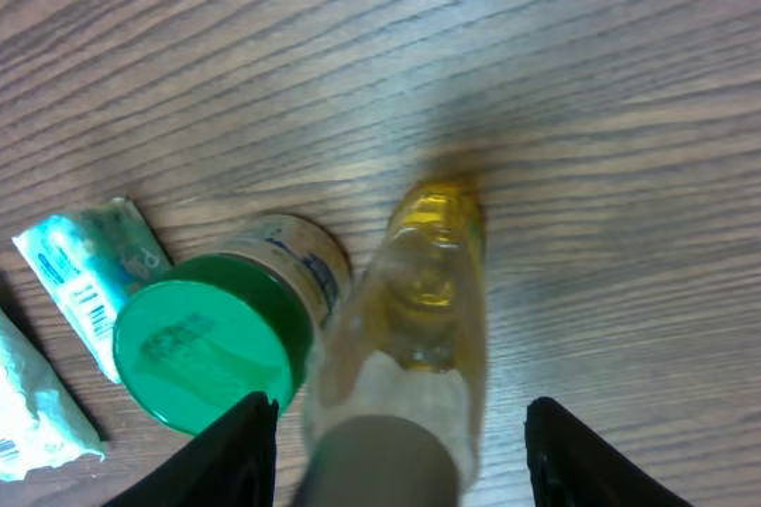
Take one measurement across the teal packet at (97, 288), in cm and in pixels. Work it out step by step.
Actual size ≈ 5.1 cm
Endpoints: (63, 312), (159, 246)
Apparent size = √((159 − 63)² + (312 − 246)²) = 116 px
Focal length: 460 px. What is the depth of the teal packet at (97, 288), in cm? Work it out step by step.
Distance = focal length × actual size / apparent size = 460 × 5.1 / 116 = 20.2 cm
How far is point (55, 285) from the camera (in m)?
0.190
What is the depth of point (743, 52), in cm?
17.6
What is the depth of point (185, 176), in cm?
22.2
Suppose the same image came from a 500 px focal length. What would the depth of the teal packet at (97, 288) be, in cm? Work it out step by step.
Distance = focal length × actual size / apparent size = 500 × 5.1 / 116 = 22.0 cm
